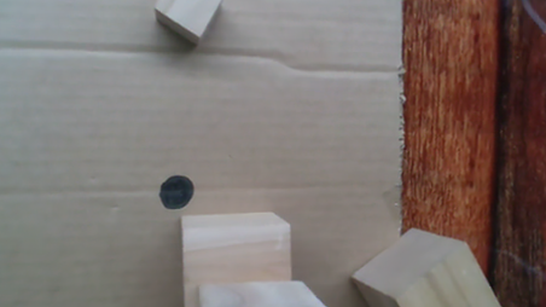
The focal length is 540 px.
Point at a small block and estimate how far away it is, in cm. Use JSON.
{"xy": [234, 243], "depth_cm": 30.3}
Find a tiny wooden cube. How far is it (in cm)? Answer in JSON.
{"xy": [423, 284], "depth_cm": 32.8}
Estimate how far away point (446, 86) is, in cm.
39.0
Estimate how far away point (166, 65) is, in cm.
34.6
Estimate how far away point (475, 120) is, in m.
0.397
